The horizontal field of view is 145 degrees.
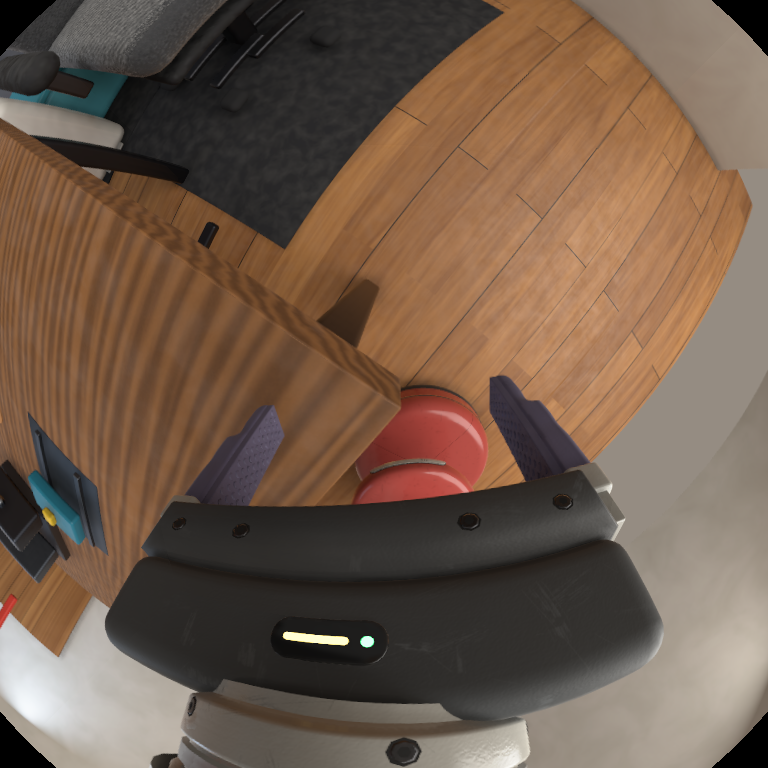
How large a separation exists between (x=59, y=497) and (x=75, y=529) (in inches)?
2.17

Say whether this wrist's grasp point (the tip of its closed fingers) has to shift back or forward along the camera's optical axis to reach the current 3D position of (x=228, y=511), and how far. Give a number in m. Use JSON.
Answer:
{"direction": "back", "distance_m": 0.087}

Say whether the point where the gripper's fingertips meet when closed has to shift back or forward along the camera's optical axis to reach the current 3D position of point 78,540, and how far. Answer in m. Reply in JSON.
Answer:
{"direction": "forward", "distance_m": 0.114}

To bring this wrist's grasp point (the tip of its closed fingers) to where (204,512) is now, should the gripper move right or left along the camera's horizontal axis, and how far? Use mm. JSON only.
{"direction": "left", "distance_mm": 45}

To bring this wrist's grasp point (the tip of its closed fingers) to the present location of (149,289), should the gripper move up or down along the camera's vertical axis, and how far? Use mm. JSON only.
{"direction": "up", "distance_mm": 79}

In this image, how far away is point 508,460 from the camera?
1191 millimetres

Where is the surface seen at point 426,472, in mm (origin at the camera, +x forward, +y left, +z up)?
(655, -95, -197)

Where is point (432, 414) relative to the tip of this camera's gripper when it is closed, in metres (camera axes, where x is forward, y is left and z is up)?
(0.766, -0.150, -0.081)

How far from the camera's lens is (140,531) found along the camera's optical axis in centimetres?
28.5

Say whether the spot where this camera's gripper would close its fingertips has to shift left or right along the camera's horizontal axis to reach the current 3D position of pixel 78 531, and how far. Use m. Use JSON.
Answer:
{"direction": "left", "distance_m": 0.480}

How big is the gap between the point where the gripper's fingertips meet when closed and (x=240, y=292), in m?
0.117

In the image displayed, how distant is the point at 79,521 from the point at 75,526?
0.012 metres

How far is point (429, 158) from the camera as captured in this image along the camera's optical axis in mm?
750

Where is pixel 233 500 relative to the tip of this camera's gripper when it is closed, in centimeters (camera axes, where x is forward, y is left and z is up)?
(-5.0, 5.6, -3.3)

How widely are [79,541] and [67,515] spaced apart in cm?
7.5

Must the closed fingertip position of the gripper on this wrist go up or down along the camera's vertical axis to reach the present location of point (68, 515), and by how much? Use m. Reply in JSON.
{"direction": "down", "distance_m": 0.184}

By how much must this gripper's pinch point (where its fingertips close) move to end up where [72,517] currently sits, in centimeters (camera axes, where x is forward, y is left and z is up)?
(9.7, 46.4, -18.7)

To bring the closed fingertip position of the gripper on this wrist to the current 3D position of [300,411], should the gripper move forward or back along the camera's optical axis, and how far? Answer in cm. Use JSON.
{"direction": "forward", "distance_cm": 4.4}

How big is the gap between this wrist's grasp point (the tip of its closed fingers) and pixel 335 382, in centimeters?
4.7

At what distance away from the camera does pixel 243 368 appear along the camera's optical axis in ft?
0.606
